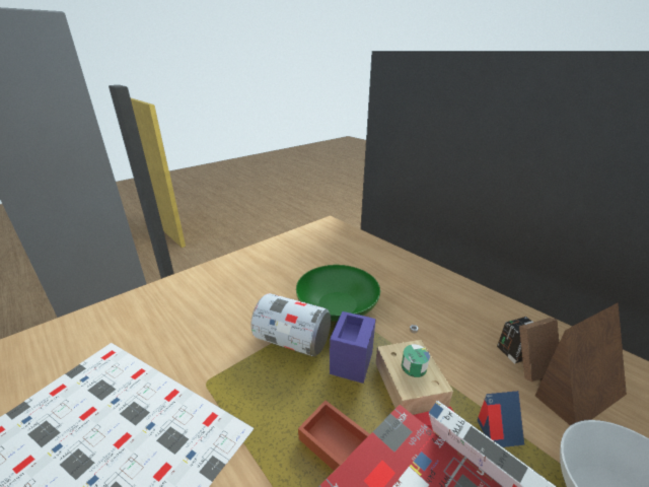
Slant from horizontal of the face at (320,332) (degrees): 88
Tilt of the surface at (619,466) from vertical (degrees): 34
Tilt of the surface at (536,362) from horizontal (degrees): 64
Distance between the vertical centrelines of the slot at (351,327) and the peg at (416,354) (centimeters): 10
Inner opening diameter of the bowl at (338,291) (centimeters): 15
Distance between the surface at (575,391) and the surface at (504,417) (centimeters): 10
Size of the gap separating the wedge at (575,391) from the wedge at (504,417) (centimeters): 6
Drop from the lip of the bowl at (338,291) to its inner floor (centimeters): 4
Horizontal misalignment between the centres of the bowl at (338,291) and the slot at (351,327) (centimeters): 14
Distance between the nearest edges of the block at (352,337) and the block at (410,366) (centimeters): 1
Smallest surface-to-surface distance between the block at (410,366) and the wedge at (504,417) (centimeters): 4
